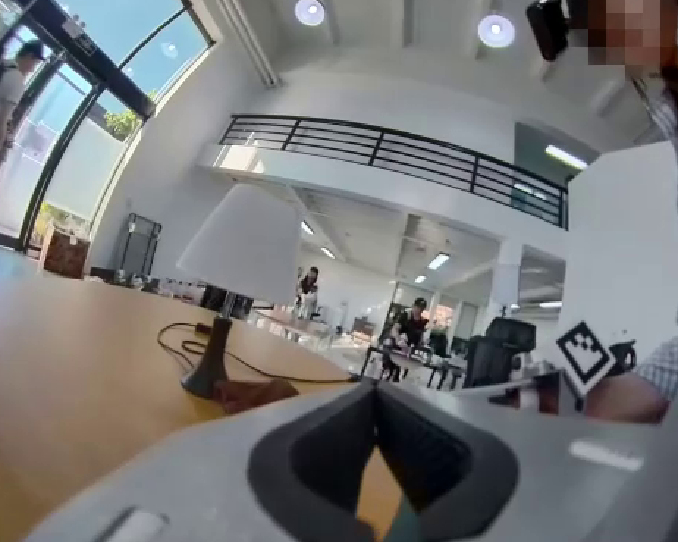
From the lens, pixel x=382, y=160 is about 288 cm away.
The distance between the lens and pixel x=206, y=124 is 312 cm.
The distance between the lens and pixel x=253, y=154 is 316 cm.
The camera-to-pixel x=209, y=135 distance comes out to 328 cm.
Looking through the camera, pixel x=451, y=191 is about 247 cm away.
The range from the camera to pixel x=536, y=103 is 215 cm.
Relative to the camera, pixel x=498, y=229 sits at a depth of 225 cm.
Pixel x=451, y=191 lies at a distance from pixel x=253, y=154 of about 295 cm.
